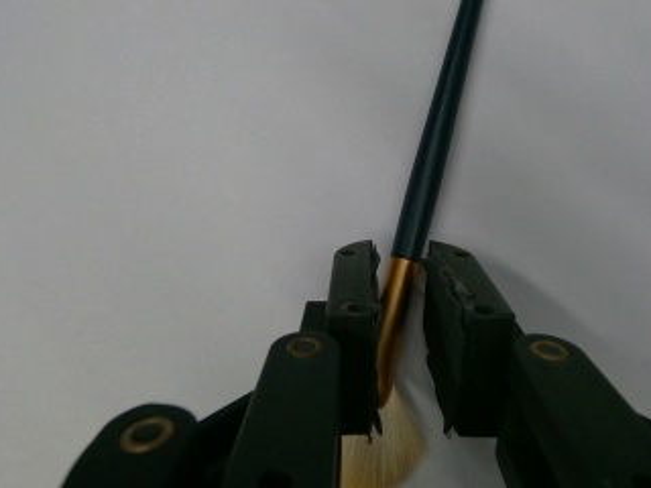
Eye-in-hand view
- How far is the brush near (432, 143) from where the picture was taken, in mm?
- About 115mm
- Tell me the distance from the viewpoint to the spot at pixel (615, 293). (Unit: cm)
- About 10.1cm
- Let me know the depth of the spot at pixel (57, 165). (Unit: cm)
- About 14.2cm
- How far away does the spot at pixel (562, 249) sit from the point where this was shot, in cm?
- About 10.6cm
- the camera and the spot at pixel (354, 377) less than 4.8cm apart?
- Nope
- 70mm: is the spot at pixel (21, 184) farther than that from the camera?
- Yep
